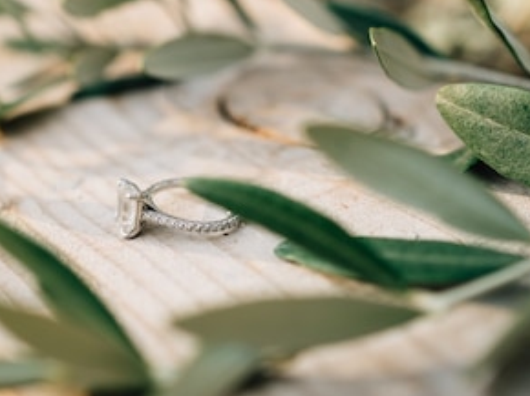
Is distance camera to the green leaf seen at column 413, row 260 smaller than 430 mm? yep
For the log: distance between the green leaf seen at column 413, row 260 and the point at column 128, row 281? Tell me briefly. I'd say 51 mm.
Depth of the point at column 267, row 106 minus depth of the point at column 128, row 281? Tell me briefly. 66 mm behind.
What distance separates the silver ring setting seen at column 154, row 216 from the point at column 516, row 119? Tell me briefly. approx 69 mm
